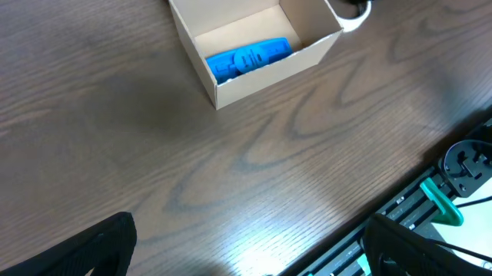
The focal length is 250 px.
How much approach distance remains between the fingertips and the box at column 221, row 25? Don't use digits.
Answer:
thirty-nine centimetres
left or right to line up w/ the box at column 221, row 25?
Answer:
left
